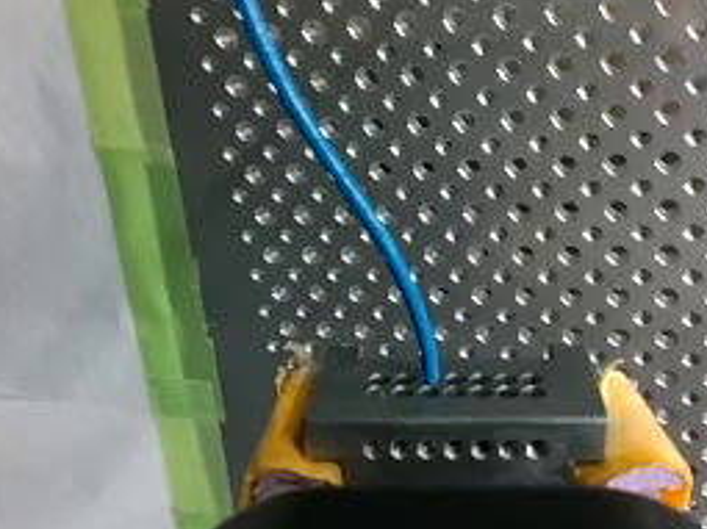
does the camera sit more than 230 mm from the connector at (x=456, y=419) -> no
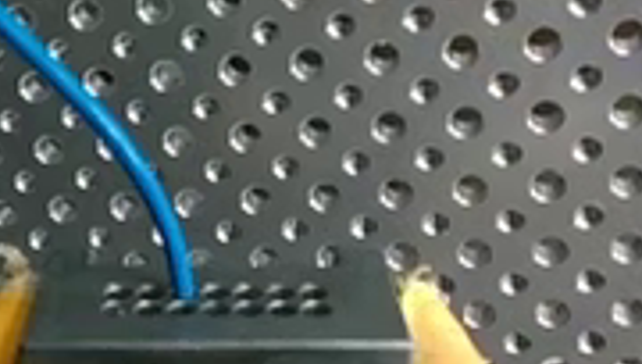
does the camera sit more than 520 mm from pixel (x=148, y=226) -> no
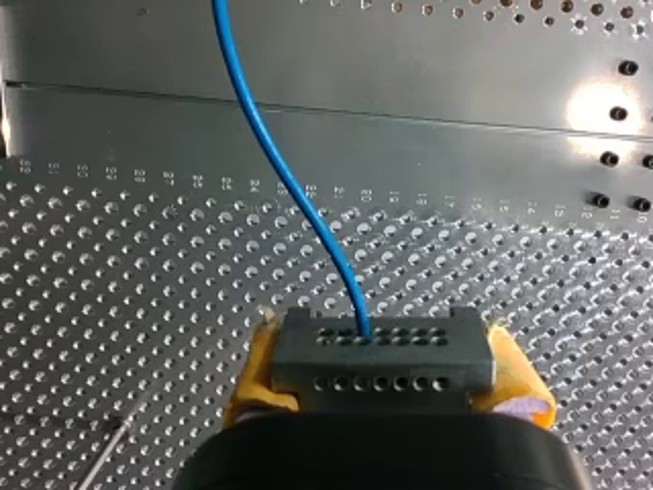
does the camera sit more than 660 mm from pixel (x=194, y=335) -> no
